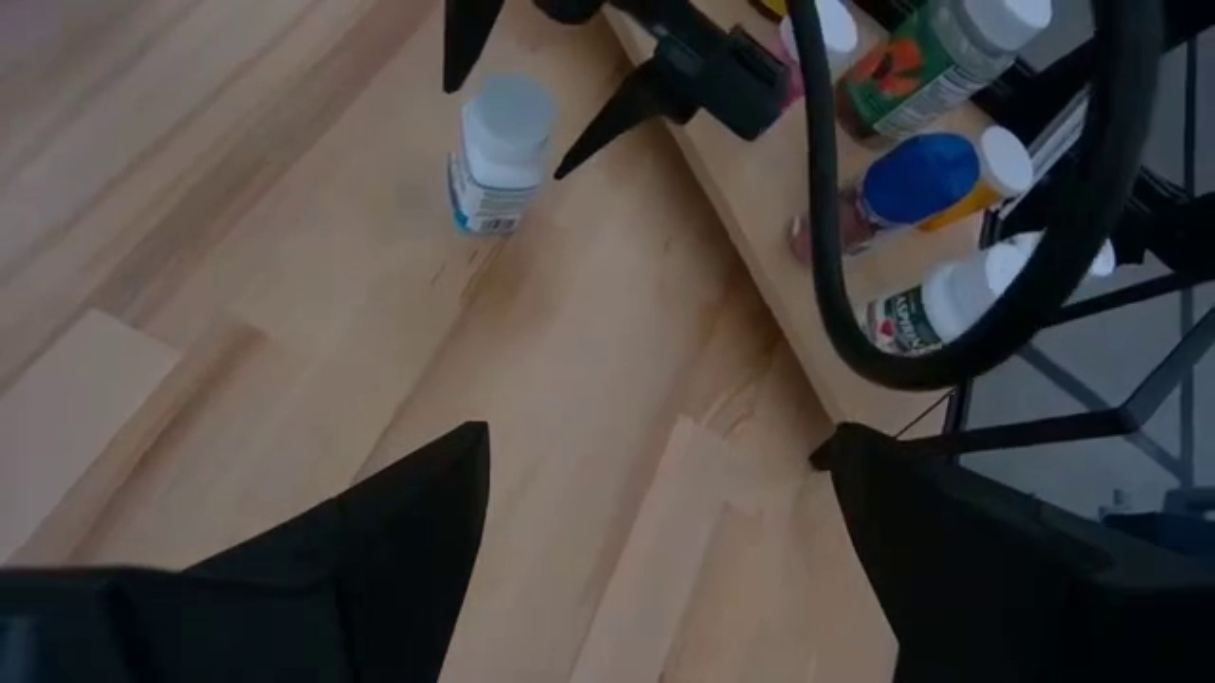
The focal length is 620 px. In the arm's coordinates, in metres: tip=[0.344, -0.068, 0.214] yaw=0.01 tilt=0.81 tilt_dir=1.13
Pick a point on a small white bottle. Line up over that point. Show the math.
Small white bottle: pixel (496, 164)
Where the gripper would land: (446, 535)
Gap right in the image: about -0.005 m (measured parallel to the ground, though from here the point appears right of the landing spot)
Gap up in the image: about 0.163 m
Image right, in the arm's axes = (cos(yaw), sin(yaw)) = (cos(0.01), sin(0.01)) = (1.000, 0.010)
Image up, in the arm's axes = (-sin(yaw), cos(yaw)) = (-0.010, 1.000)
Move = gap right * image right + gap up * image up = -0.005 * (1.000, 0.010) + 0.163 * (-0.010, 1.000) = (-0.007, 0.163) m
Target = tip + move = (0.344, -0.068) + (-0.007, 0.163) = (0.337, 0.095) m
Distance to move = sqrt((-0.007)^2 + 0.163^2) = 0.163 m
Lined up before moving (within 0.02 m)? 0.163 >= 0.02, so no
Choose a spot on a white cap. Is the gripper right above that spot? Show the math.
White cap: pixel (1007, 162)
Where the gripper would land: (446, 535)
Gap right in the image: about 0.294 m
Gap up in the image: about 0.217 m
Image right, in the arm's axes = (cos(yaw), sin(yaw)) = (cos(0.01), sin(0.01)) = (1.000, 0.010)
Image up, in the arm's axes = (-sin(yaw), cos(yaw)) = (-0.010, 1.000)
Move = gap right * image right + gap up * image up = 0.294 * (1.000, 0.010) + 0.217 * (-0.010, 1.000) = (0.292, 0.220) m
Target = tip + move = (0.344, -0.068) + (0.292, 0.220) = (0.636, 0.152) m
Distance to move = sqrt(0.292^2 + 0.220^2) = 0.366 m
Lined up (within 0.02 m)? 0.366 >= 0.02, so no
